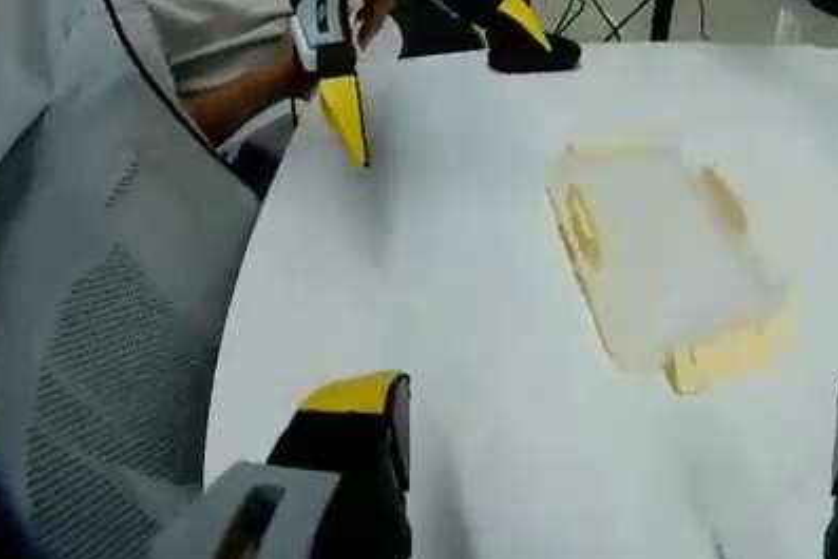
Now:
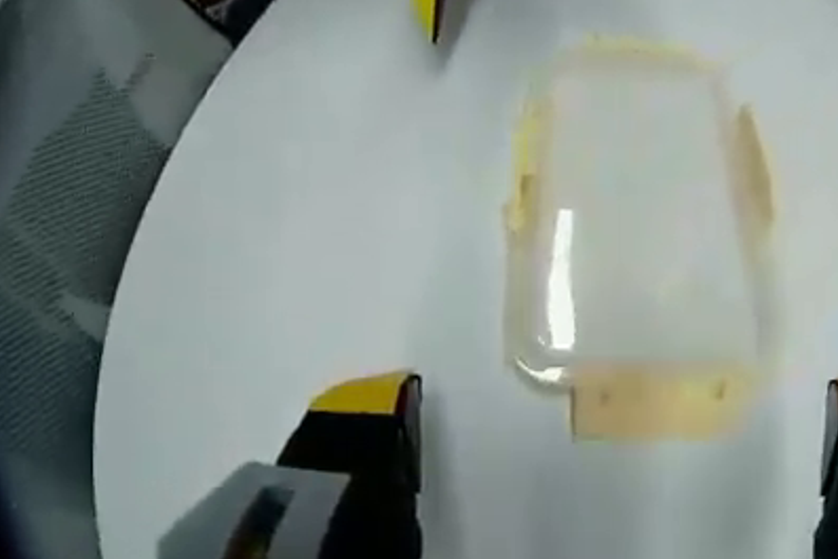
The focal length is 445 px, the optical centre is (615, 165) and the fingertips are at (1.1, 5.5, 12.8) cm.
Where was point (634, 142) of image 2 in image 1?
[640, 205]
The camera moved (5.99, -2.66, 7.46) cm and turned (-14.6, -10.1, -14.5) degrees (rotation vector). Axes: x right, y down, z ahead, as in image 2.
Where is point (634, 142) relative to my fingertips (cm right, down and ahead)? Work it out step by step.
Match in image 1: (640, 205)
Lens distortion: small
Corrected for the turn = (640, 205) rotated by (14.6, 10.1, 14.5) degrees = (724, 107)
Shift in x = 724 - 634 = 90 px
Pixels from centre = 724 - 615 = 109 px
Depth = (focal length * move right - pixels from centre * move ahead) / shift = (445 * 5.99 - 109 * 7.46) / 90 = (2665.55 - 813.14) / 90 = 1852.41 / 90 = 20.6 cm
Right of the camera = (x - centre x) * depth / focal length = (634 - 615) * 20.6 / 445 = 0.9 cm
Down from the camera = (y - centre y) * depth / focal length = (142 - 165) * 20.6 / 445 = -1.1 cm
Offset = (right, down, depth) - fingertips = (0.9, -1.1, 20.6) - (1.1, 5.5, 12.8) = (-0.2, -6.6, 7.8) cm
Between the fingers? no
